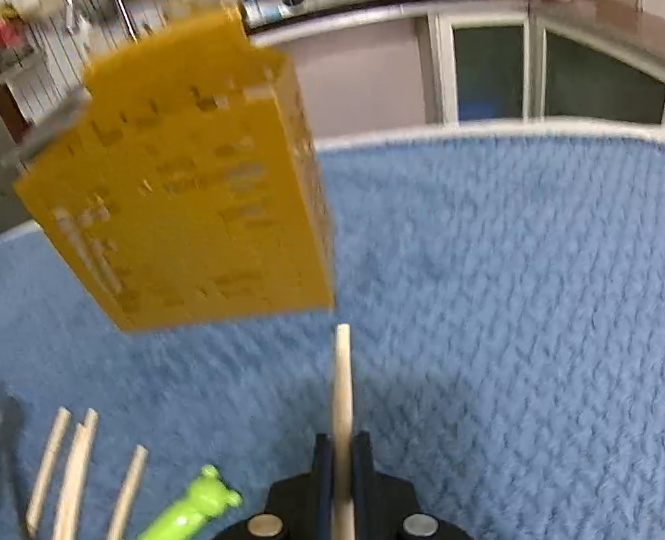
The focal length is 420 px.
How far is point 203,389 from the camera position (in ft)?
0.716

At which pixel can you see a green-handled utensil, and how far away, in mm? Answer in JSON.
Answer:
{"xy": [195, 513], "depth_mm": 158}

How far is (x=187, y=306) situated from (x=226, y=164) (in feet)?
0.336

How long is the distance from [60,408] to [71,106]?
1.146m

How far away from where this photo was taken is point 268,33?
89.5 cm

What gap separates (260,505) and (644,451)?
0.185 metres

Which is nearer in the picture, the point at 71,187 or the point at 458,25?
the point at 71,187

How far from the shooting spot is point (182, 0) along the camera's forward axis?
46.29 inches

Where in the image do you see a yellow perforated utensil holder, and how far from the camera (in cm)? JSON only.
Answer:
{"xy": [188, 194], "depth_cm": 18.8}

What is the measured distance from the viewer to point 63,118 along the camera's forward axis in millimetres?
923

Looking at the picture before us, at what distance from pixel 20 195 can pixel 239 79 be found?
0.451 ft

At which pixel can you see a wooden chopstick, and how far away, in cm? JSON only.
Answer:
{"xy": [343, 378], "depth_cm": 13.6}

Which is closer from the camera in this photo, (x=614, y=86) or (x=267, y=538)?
(x=267, y=538)

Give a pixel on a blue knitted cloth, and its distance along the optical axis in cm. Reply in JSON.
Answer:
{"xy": [576, 331], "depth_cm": 19.9}

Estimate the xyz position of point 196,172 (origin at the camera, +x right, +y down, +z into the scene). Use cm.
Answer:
(-6.1, -4.5, 18.0)

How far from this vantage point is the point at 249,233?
206 millimetres

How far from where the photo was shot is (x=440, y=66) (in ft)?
3.432

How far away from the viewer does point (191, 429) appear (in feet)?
0.659

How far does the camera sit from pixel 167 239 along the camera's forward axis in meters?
0.207

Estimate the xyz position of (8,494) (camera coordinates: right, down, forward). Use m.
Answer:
(-0.217, 0.136, 0.184)

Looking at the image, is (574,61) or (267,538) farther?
(574,61)
